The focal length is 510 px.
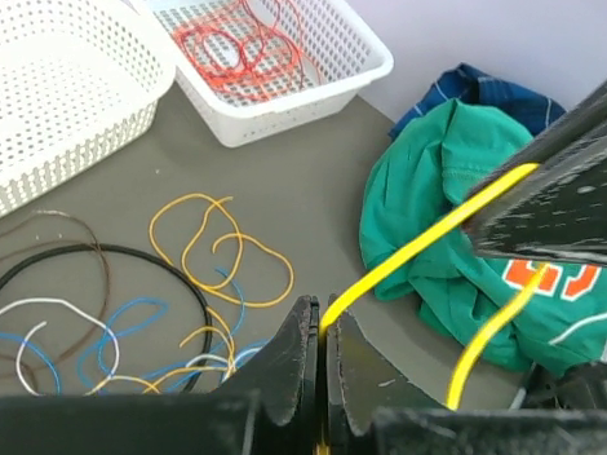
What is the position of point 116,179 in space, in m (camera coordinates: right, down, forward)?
(-0.210, -0.054, 0.577)

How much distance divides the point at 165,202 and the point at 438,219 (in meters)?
0.303

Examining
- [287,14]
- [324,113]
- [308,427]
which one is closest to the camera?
[308,427]

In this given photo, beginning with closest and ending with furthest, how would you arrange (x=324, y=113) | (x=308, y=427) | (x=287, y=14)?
1. (x=308, y=427)
2. (x=324, y=113)
3. (x=287, y=14)

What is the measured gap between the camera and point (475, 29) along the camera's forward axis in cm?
63.6

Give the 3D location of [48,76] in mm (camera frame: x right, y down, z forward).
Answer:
(-311, -184, 628)

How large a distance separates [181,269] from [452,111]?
32.7cm

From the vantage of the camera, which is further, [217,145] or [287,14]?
[287,14]

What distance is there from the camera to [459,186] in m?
0.516

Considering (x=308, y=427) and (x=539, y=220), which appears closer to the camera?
(x=308, y=427)

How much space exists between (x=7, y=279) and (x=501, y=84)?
579mm

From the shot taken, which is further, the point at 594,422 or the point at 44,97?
the point at 44,97

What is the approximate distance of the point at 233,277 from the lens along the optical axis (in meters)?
0.547

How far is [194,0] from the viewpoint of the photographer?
0.773 m

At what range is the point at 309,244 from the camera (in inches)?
23.34

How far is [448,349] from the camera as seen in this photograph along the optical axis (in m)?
0.562

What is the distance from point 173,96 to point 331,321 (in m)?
0.602

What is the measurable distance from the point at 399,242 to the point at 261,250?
15.6cm

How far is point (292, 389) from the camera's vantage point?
3.13 inches

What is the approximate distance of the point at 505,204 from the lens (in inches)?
4.67

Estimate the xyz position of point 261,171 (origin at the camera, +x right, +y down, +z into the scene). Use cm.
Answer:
(-5.2, -6.9, 63.3)

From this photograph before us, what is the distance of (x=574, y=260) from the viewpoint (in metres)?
0.124

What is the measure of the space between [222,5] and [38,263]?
488 mm
